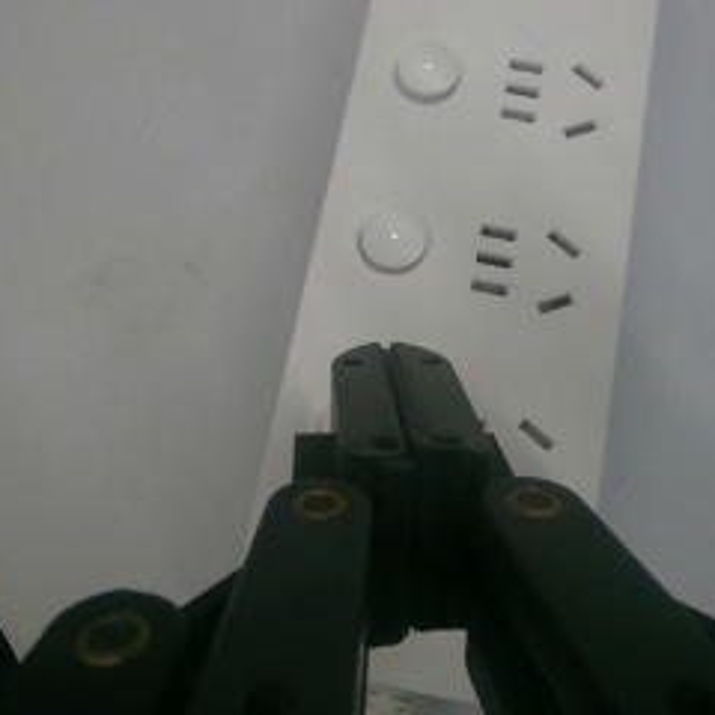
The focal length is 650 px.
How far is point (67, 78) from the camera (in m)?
0.185
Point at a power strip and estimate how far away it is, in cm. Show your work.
Location: (472, 248)
Endpoints: (316, 239), (624, 276)
Apparent size = √((624 - 316)² + (276 - 239)²) = 310 px
True size ≈ 6.6 cm
Depth = focal length × true size / apparent size = 650 × 6.6 / 310 = 13.8 cm
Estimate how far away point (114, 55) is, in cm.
18.6
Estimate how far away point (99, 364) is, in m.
0.168
